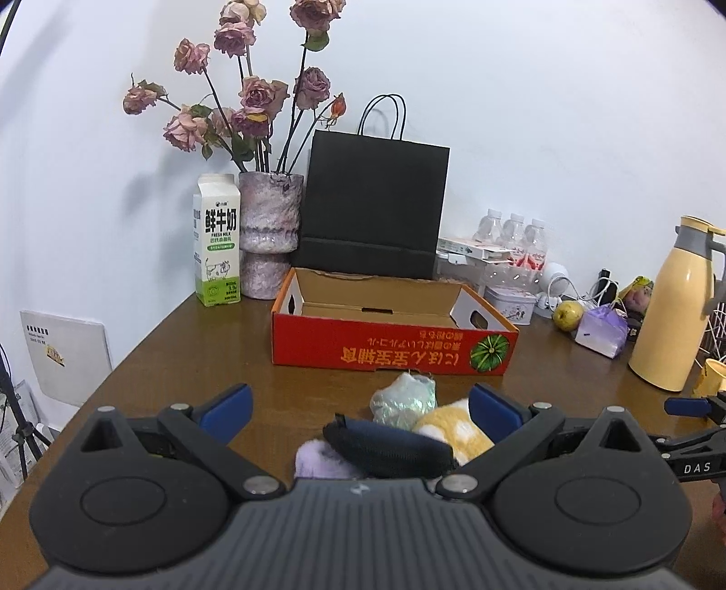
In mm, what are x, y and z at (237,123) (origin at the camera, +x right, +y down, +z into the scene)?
(-193, -280, 450)

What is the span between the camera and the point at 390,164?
0.573m

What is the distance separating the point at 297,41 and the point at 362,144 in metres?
0.316

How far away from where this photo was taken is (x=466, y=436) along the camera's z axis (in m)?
0.243

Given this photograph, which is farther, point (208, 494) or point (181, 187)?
point (181, 187)

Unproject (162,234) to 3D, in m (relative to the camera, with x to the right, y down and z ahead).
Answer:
(-0.462, -0.158, 0.680)

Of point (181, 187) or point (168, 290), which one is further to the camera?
point (168, 290)

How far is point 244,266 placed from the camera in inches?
24.60

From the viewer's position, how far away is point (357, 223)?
604mm

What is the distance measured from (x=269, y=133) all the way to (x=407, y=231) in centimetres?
30.2

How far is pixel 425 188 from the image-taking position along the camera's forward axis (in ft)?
1.917

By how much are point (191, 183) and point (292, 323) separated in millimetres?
484

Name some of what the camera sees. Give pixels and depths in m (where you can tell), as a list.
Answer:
- milk carton [217,241]: 0.543 m
- brown wooden table [149,359]: 0.379 m
- yellow thermos [672,313]
- lilac fuzzy sock [317,460]: 0.212 m
- open red cardboard box [385,352]: 0.420 m
- crumpled shiny wrapper [404,399]: 0.292 m

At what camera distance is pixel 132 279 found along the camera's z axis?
70.7 cm

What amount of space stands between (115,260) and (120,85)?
1.483 feet

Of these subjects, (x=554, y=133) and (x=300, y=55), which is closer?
(x=300, y=55)

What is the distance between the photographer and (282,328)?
39.8 cm

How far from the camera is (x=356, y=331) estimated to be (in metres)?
0.406
